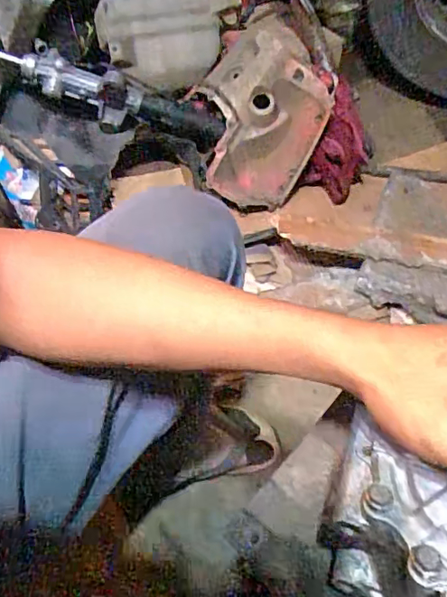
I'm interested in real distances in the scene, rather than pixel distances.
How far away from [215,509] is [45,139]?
75.7 centimetres

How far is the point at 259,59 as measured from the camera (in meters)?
0.931

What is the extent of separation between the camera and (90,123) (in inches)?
38.34

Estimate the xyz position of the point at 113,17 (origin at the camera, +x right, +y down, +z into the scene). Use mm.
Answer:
(-211, -531, 894)

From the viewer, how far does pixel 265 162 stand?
1.018 m

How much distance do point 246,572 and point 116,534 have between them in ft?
0.573

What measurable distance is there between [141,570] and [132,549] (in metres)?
0.026

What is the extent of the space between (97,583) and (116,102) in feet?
2.577

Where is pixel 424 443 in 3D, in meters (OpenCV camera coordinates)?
(0.087, 0.062, 0.250)

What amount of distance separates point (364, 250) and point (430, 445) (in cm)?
65.7

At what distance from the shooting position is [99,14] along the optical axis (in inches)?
34.40

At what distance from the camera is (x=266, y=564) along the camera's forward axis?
2.318 ft

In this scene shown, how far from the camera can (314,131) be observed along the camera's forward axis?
0.976m

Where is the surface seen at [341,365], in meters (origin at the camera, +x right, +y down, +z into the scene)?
(0.059, 0.033, 0.285)

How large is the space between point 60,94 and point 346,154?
0.563m

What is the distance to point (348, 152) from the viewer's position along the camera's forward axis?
0.995 meters

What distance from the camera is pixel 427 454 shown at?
25.0cm

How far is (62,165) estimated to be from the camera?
990 mm
